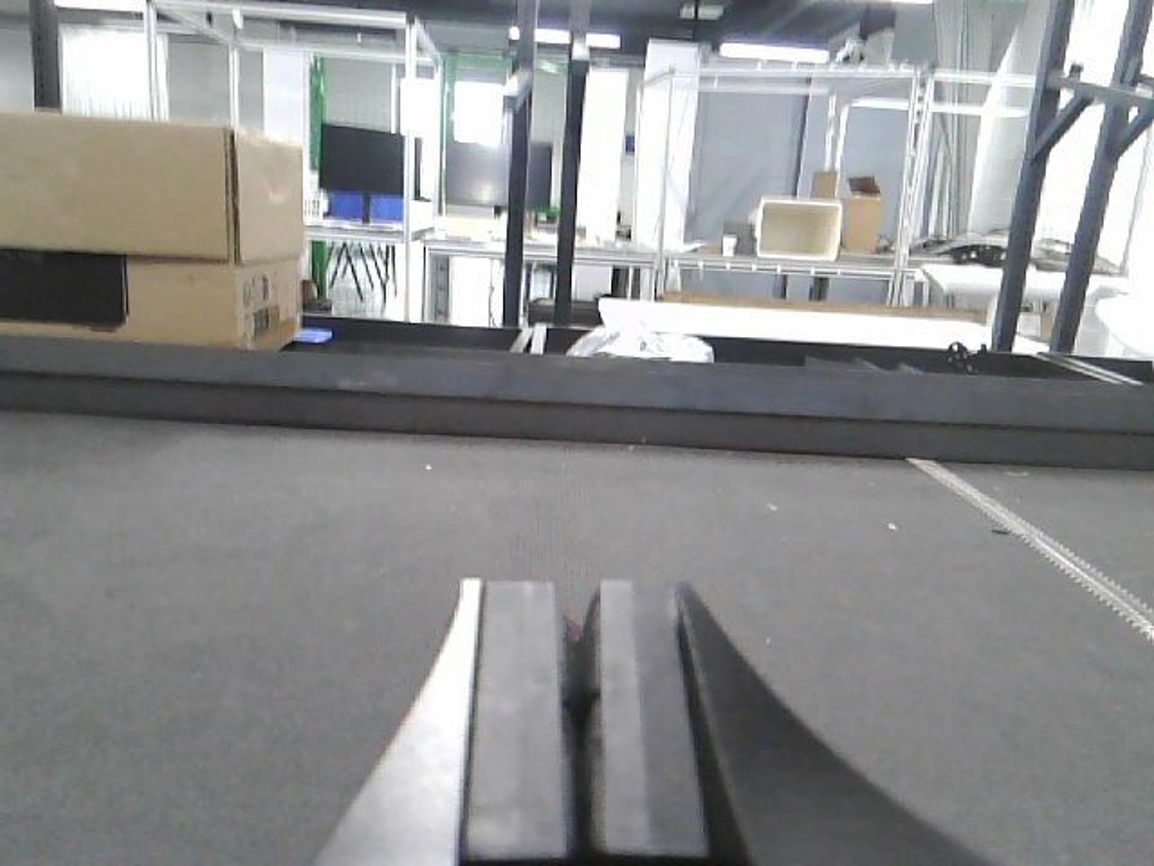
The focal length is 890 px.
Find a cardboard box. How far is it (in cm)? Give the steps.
Pixel: (91, 184)
Endpoints: (147, 255), (156, 123)
Span in pixels = sqrt((156 - 147)^2 + (255 - 123)^2) = 132 px
True span: about 12.7 cm
Distance = focal length * true span / span in pixels = 890 * 12.7 / 132 = 85.6 cm
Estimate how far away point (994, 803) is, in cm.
39.4
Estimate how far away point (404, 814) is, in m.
0.078
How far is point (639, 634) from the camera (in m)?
0.100
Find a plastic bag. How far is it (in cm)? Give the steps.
Pixel: (603, 341)
Endpoints: (580, 340), (711, 347)
Span in pixels = sqrt((711 - 580)^2 + (347 - 340)^2) = 131 px
True span: about 24.5 cm
Distance = focal length * true span / span in pixels = 890 * 24.5 / 131 = 166.5 cm
